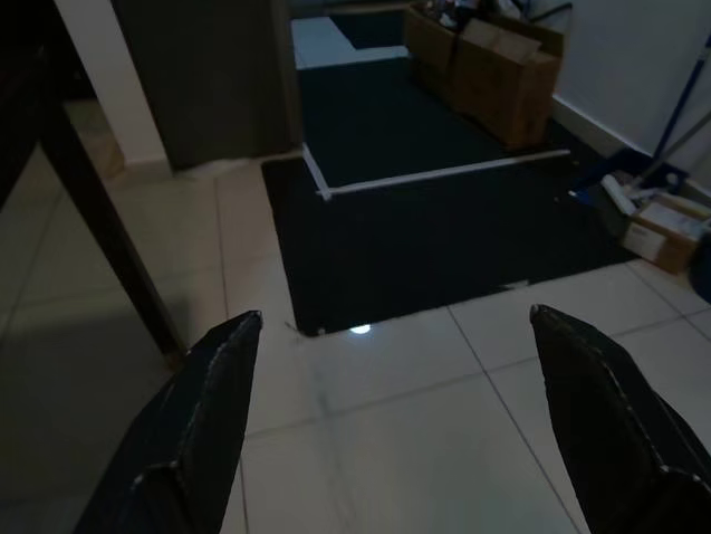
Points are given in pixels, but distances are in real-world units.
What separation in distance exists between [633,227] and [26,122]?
52.08 inches

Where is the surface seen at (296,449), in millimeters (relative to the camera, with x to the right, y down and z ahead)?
(-116, 357, 894)

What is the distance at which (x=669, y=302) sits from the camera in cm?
112.0

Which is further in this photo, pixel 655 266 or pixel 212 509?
pixel 655 266

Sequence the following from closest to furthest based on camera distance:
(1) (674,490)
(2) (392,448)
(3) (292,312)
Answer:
(1) (674,490)
(2) (392,448)
(3) (292,312)

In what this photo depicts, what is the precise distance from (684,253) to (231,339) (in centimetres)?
135.7

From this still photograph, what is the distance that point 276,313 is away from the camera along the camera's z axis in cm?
114.2

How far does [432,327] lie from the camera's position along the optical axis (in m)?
1.088

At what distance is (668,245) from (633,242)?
8.6cm

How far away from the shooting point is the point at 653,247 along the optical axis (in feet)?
3.935

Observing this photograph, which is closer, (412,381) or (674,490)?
(674,490)

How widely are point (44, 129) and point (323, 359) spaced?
2.234ft

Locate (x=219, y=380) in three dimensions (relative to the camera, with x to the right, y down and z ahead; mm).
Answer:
(-24, 20, 80)

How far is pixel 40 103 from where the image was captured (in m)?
0.547

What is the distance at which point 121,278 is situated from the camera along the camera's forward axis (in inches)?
33.08

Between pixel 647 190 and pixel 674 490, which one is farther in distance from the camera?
pixel 647 190

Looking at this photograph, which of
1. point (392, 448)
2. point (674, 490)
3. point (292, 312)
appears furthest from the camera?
point (292, 312)

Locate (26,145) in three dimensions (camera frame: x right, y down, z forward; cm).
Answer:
(-35.3, -13.0, 49.2)

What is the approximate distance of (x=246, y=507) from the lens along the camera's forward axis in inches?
32.54

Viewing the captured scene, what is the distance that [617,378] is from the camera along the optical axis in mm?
76

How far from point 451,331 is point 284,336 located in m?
0.397

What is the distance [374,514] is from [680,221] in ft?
3.419

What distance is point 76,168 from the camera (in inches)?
26.91
